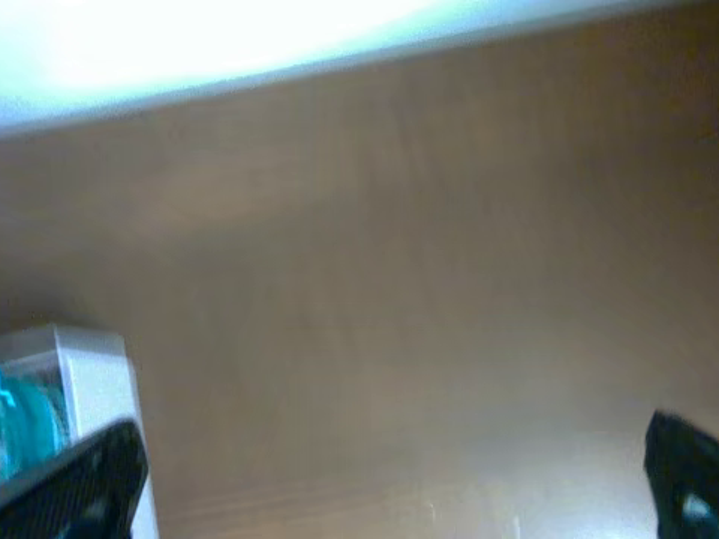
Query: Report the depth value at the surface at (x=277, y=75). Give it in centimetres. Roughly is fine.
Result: About 49 cm from the camera.
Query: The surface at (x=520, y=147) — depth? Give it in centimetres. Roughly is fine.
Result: The camera is 47 cm from the surface at (x=520, y=147).
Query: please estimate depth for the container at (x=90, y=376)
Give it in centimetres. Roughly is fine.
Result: Maybe 36 cm.
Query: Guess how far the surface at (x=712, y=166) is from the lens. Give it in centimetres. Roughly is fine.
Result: The surface at (x=712, y=166) sits about 46 cm away.
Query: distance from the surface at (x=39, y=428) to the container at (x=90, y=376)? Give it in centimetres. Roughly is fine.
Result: About 6 cm, straight-line.
